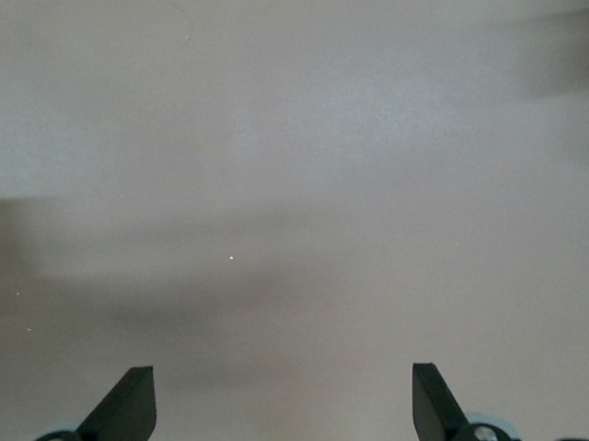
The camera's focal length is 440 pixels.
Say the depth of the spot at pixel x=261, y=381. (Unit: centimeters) About 64.0 centimetres.
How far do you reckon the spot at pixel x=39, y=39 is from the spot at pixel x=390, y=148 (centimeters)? 48.6 centimetres
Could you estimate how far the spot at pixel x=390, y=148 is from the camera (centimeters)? It's about 57.6 centimetres away.
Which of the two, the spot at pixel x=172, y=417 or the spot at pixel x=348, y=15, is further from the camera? the spot at pixel x=172, y=417
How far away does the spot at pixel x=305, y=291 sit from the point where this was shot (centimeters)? The camera is 61.4 centimetres from the spot at pixel x=305, y=291.
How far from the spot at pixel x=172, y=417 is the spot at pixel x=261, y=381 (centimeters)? About 14.5 centimetres, straight-line.
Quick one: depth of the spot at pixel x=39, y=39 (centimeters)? Estimated at 58.3 centimetres.
